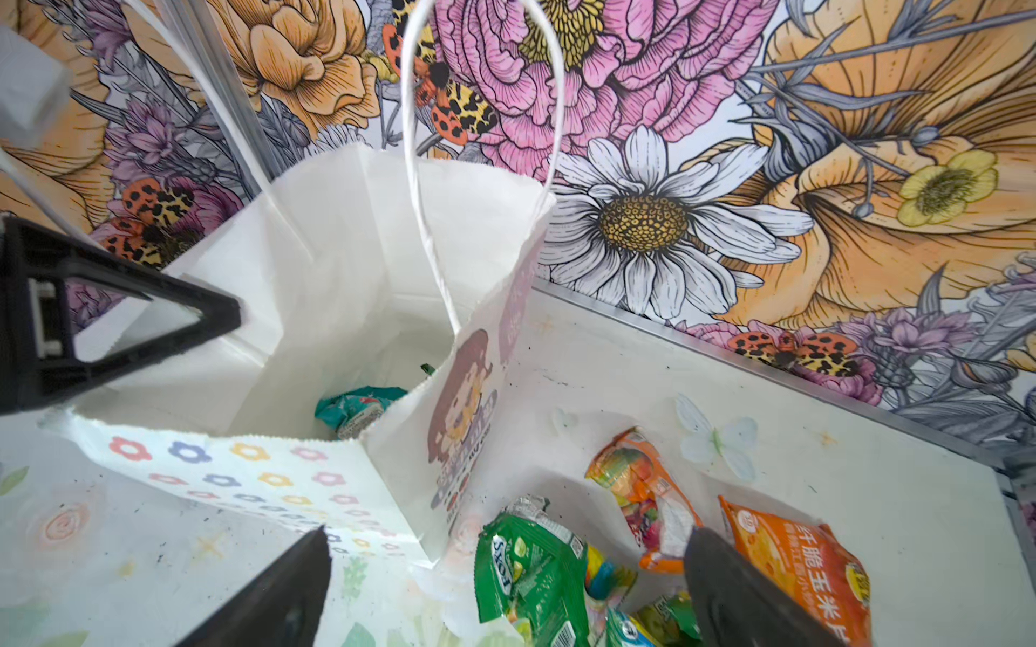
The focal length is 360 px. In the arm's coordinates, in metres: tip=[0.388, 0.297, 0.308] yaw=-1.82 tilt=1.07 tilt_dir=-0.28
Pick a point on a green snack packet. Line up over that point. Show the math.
Green snack packet: at (530, 558)
Spot straight below the gripper: (483, 592)
Gap right in the image: about 0.039 m
Gap up in the image: about 0.022 m
Image right, in the arm's axes = (cos(yaw), sin(yaw)) = (cos(-1.82), sin(-1.82)) = (-0.247, -0.969)
Image up, in the arm's axes = (-sin(yaw), cos(yaw)) = (0.969, -0.247)
Move = gap right * image right + gap up * image up = 0.039 * (-0.247, -0.969) + 0.022 * (0.969, -0.247) = (0.012, -0.043) m
Goal = tip + move = (0.388, 0.297) + (0.012, -0.043) = (0.400, 0.254) m
Distance to move = sqrt(0.012^2 + (-0.043)^2) = 0.045 m
Lined up before moving (within 0.02 m)? 0.045 >= 0.02, so no
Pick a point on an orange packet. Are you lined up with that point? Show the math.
Orange packet: at (800, 556)
Spot straight below the gripper: (483, 592)
Gap right in the image: about 0.302 m
Gap up in the image: about 0.026 m
Image right, in the arm's axes = (cos(yaw), sin(yaw)) = (cos(-1.82), sin(-1.82)) = (-0.247, -0.969)
Image up, in the arm's axes = (-sin(yaw), cos(yaw)) = (0.969, -0.247)
Move = gap right * image right + gap up * image up = 0.302 * (-0.247, -0.969) + 0.026 * (0.969, -0.247) = (-0.049, -0.299) m
Goal = tip + move = (0.388, 0.297) + (-0.049, -0.299) = (0.339, -0.002) m
Distance to move = sqrt((-0.049)^2 + (-0.299)^2) = 0.303 m
Lined up (within 0.02 m)? 0.303 >= 0.02, so no
